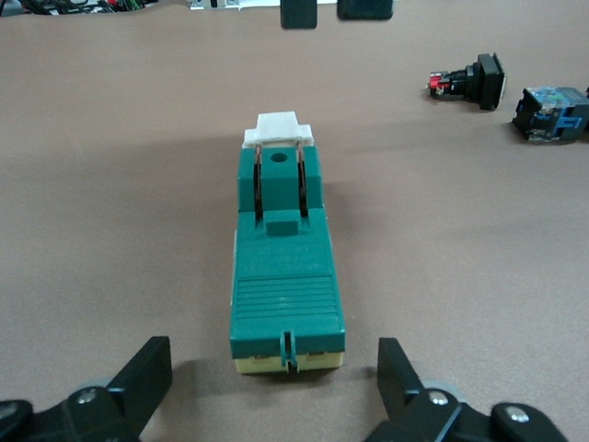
From this vantage point, how far off is the switch, in millimetres? Roughly is fine. approx. 151 mm
From this vantage point, how far off is the red-tipped push-button, in millimetres? Roughly is fine. approx. 323 mm
Next, the distance between the switch at (285,267) and the red-tipped push-button at (472,82). Answer in millimetres. Roughly is fine. approx. 280 mm
Does the switch measure less than 20 mm from side to side? no
